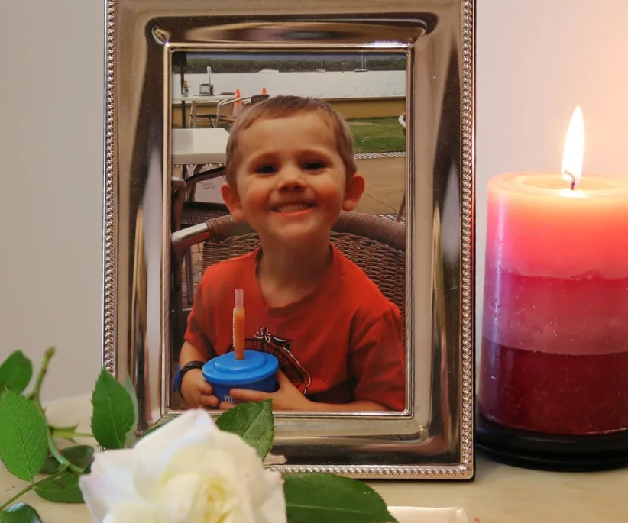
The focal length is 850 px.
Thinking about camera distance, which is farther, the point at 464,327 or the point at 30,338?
the point at 30,338

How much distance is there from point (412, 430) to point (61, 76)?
70 centimetres

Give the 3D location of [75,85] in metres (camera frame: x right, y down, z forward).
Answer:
(-0.28, -0.21, 1.00)

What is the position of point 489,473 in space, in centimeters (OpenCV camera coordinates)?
(10, 12, 50)

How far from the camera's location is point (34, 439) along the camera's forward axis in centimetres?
41

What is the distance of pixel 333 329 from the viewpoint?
494mm

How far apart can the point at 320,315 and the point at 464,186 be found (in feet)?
0.36

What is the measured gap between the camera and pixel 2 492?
467 millimetres

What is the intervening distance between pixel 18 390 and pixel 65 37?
56 centimetres

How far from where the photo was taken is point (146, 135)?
1.61 feet

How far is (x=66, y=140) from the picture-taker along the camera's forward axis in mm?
1013

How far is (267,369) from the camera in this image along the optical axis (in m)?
0.49

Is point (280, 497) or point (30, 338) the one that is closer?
point (280, 497)

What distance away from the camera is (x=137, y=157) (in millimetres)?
490

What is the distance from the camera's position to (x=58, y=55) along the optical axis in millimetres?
989

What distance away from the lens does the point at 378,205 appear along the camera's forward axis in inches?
19.1

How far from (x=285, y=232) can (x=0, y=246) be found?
2.08 feet

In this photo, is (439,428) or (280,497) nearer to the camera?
(280,497)

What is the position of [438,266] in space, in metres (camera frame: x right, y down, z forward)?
(0.07, 0.00, 0.48)

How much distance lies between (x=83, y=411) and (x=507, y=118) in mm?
403

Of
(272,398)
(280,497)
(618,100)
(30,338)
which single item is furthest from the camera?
(30,338)

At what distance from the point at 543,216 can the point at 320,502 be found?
0.21 meters

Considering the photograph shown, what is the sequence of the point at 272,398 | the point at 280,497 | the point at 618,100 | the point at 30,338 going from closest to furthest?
the point at 280,497
the point at 272,398
the point at 618,100
the point at 30,338
